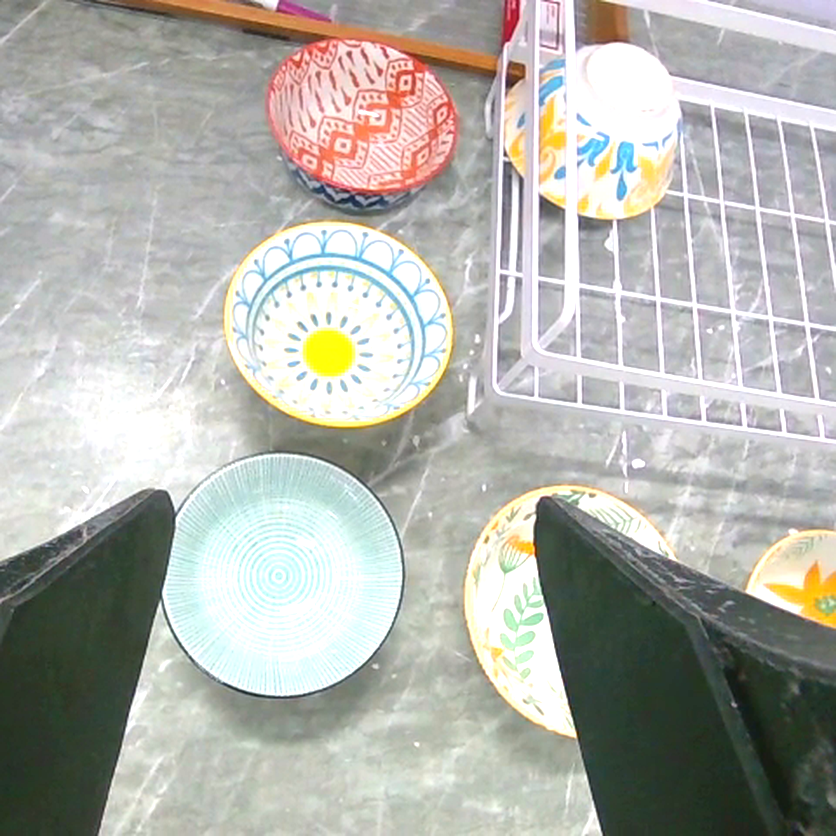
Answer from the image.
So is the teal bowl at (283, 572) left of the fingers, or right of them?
Left.

